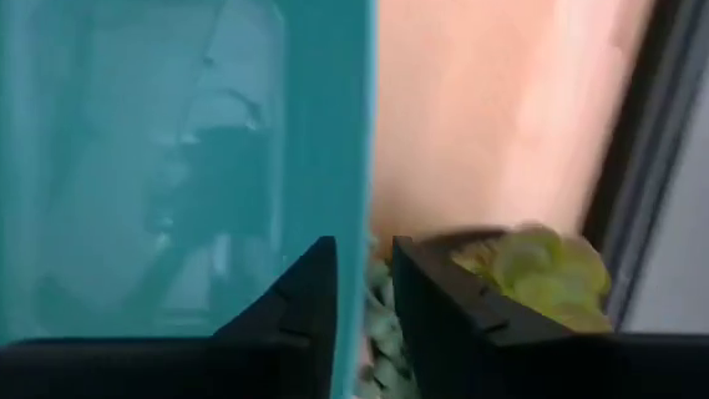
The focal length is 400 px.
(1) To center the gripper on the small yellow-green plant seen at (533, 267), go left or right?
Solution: I'd say right.
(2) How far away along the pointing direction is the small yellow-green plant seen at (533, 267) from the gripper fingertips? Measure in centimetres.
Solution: 3.0 cm forward.
